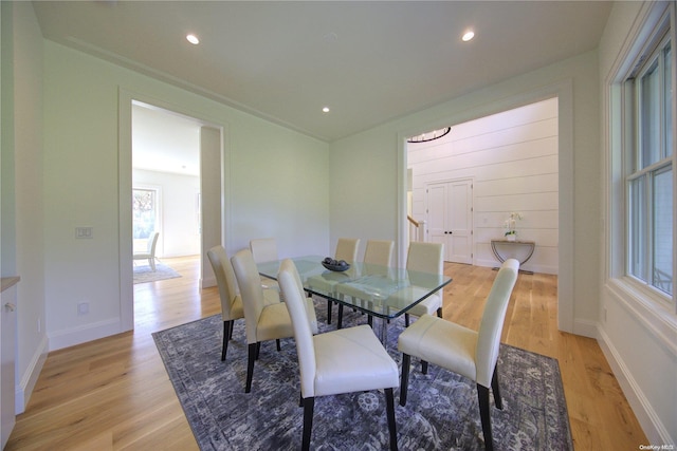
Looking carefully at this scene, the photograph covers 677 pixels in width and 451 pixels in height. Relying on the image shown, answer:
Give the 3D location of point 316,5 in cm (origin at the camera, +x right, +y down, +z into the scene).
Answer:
(-16, -164, 174)

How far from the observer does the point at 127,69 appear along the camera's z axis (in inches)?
98.0

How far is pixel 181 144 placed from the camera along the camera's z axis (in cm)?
511

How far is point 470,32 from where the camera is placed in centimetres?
201

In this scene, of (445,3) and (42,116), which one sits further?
(42,116)

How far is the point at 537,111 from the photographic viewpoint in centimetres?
501

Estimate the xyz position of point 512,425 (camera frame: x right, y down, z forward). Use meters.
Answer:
(0.98, 1.12, 1.32)

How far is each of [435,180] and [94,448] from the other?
7007 millimetres

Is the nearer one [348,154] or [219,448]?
[219,448]

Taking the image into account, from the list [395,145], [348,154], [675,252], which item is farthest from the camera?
[348,154]

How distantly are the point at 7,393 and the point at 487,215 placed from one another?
702 cm

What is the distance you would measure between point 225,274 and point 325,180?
329cm

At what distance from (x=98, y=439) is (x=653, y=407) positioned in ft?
9.63

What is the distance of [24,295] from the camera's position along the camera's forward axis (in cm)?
162

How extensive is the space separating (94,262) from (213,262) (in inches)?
59.0

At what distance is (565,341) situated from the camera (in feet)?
7.25

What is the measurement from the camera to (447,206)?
20.6 ft

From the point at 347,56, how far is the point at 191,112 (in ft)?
6.72

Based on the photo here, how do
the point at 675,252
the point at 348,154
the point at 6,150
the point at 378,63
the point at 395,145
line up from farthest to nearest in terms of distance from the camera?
the point at 348,154 > the point at 395,145 > the point at 378,63 > the point at 6,150 > the point at 675,252

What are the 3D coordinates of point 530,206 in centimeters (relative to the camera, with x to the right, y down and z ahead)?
(420, -42, 512)

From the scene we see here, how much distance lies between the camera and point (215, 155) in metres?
4.23

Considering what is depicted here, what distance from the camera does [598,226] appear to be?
7.30 feet
